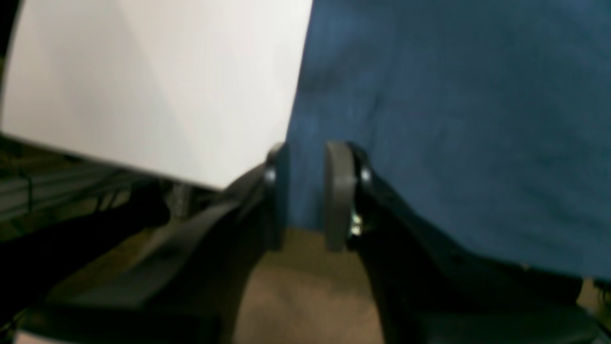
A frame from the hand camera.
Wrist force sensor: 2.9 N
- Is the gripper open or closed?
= The gripper looks slightly open, with a gap between its fingers.
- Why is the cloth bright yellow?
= The cloth isn't yellow; it's dark blue.
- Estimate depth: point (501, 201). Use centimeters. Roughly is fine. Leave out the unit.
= 15
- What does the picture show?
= A dark gripper is near the edge of a white surface with dark blue cloth on it, above a brownish floor with dark cables at the left.
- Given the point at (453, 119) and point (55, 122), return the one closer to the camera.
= point at (453, 119)
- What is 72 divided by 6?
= 72 divided by 6 is 12.
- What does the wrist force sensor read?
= 2.9 N
